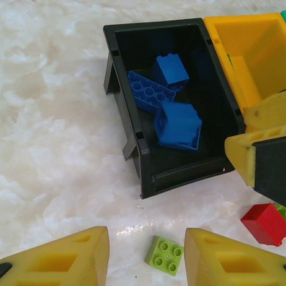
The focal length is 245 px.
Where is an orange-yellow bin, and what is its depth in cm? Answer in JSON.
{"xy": [261, 56], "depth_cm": 35.1}
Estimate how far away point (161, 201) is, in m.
0.295
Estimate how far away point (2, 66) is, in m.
0.295
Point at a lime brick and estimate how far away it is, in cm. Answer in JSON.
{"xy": [166, 255], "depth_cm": 25.9}
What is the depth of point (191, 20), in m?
0.279
